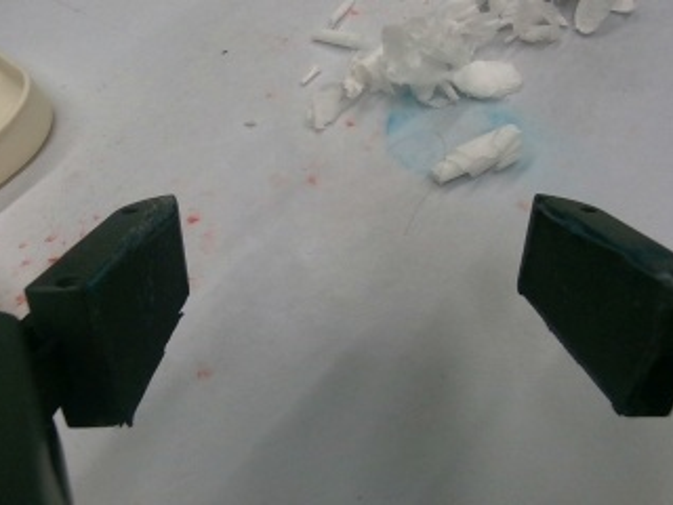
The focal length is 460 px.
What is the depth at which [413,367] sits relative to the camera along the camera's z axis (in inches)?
4.84

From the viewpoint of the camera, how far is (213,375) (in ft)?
0.434

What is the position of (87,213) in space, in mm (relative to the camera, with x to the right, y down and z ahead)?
(-97, -15, 176)

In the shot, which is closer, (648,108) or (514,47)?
(648,108)

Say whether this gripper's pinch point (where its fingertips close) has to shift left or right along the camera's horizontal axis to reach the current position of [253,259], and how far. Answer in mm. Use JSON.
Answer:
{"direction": "left", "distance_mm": 31}

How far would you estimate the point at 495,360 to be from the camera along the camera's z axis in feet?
0.394

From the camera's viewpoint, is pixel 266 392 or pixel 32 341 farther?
pixel 266 392

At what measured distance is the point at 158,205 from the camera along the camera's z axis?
99 mm

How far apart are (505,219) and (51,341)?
12.2cm

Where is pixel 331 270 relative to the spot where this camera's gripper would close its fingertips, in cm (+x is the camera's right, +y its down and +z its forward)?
(-0.5, 1.0, 3.5)

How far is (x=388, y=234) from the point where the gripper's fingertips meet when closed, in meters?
0.040

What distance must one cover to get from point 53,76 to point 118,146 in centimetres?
8.1

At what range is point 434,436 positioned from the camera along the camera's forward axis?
113 millimetres

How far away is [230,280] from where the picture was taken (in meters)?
0.148

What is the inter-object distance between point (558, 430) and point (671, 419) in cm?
2.5

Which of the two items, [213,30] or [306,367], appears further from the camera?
[213,30]

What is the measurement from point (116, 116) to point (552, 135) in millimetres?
181

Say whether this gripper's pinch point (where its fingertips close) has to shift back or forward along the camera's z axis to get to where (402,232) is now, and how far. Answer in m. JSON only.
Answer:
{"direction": "forward", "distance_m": 0.038}

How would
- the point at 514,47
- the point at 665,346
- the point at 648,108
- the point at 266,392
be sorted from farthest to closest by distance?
the point at 514,47 > the point at 648,108 > the point at 266,392 > the point at 665,346

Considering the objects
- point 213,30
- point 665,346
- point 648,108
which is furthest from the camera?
point 213,30

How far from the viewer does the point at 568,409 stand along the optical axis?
0.364 ft

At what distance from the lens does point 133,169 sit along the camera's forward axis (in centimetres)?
18.4

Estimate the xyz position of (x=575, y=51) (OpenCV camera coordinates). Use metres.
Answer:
(0.090, -0.076, 0.172)

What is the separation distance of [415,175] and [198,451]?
108 mm

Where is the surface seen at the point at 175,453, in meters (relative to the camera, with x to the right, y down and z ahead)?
(-0.044, 0.055, 0.123)

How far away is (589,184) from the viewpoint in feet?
0.466

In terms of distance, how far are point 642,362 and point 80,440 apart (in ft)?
0.456
